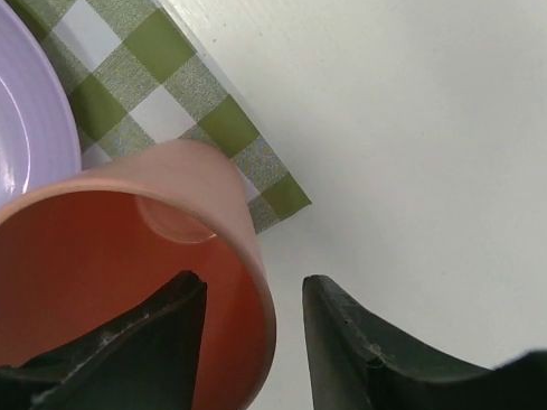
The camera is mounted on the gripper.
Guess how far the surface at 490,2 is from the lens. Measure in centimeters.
It's 24.2 cm away.
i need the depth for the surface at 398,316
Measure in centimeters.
Approximately 29.0 cm.
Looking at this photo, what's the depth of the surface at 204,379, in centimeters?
Roughly 14.7 cm from the viewpoint.
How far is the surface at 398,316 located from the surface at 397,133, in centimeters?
12.0 cm or so.
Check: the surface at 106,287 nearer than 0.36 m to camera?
Yep.
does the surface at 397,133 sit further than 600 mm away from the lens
Nope.
